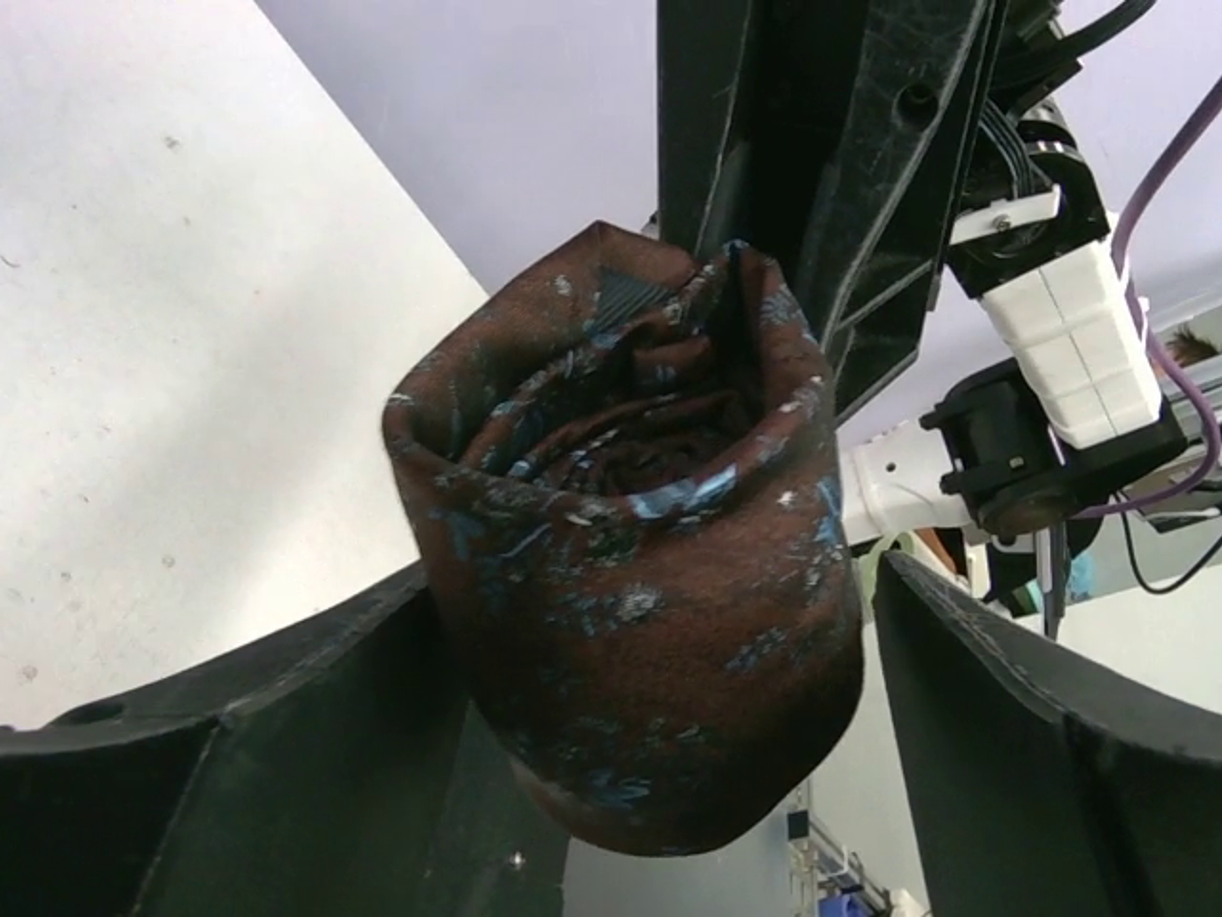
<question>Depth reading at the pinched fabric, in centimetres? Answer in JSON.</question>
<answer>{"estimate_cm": 12.8}</answer>
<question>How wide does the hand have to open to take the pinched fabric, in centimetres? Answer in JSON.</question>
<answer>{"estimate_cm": 5.2}</answer>
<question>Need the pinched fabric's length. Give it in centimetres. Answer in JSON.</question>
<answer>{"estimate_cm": 9.0}</answer>
